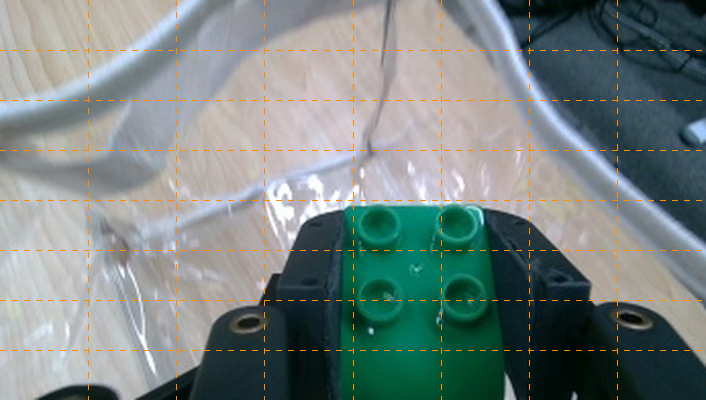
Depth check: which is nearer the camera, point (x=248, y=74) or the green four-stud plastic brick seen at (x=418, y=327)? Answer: That would be the green four-stud plastic brick seen at (x=418, y=327).
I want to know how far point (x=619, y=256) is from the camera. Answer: 13.2 inches.
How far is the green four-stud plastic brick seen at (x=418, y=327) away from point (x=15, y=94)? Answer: Approximately 14.8 inches.
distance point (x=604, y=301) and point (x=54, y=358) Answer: Just about 14.1 inches.
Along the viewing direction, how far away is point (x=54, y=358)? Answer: It's about 10.0 inches away.
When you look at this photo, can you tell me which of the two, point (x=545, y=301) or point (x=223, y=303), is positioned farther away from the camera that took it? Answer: My answer is point (x=223, y=303).
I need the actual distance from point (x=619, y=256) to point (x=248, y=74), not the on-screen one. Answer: The distance is about 13.1 inches.
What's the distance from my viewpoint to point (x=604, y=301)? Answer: It's about 12.4 inches away.
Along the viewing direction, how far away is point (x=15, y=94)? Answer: 13.3 inches, roughly.
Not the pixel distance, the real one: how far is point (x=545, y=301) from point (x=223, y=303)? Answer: 9.6 inches
